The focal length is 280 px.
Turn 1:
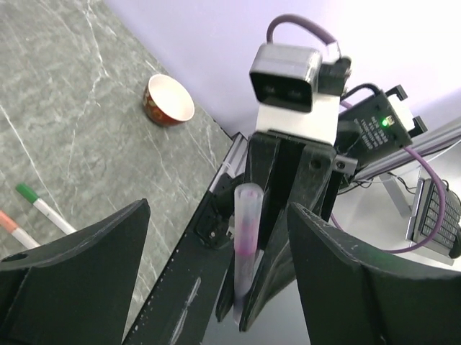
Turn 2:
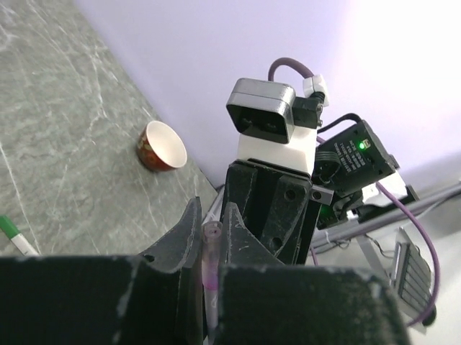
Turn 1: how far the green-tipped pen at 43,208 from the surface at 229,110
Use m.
Somewhere around 0.553m.
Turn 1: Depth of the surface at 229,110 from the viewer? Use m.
About 0.815m from the camera.
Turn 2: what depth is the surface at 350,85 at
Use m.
It's about 0.677m away.
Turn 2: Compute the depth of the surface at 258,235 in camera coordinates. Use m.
0.205m from the camera.
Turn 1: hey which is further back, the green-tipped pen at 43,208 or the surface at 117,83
The surface at 117,83 sits farther back.
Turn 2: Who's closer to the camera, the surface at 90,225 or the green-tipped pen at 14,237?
It's the green-tipped pen at 14,237.
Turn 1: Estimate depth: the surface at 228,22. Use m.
0.675m.
